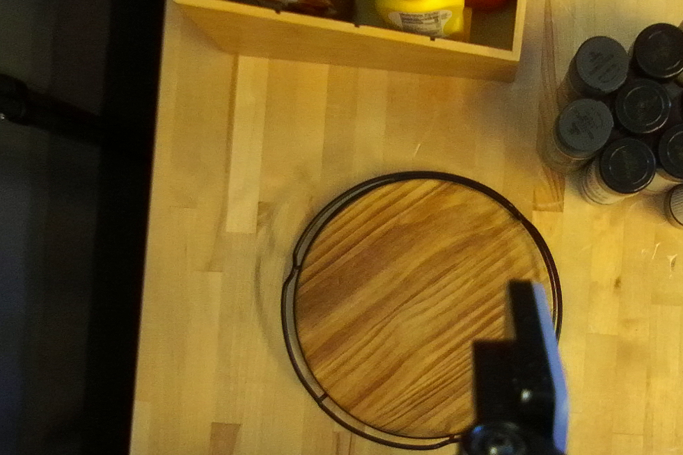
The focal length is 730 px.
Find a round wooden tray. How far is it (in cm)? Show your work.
Location: (411, 252)
Edge pixels: (317, 401), (504, 199)
Apparent size = √((504 - 317)² + (401 - 199)²) = 275 px
True size ≈ 24.5 cm
Distance = focal length · true size / apparent size = 730 · 24.5 / 275 = 65.0 cm
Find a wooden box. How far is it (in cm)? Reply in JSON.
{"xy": [253, 30], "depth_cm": 60.6}
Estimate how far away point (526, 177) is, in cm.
67.3
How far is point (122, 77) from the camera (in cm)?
90.1
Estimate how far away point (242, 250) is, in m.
0.677
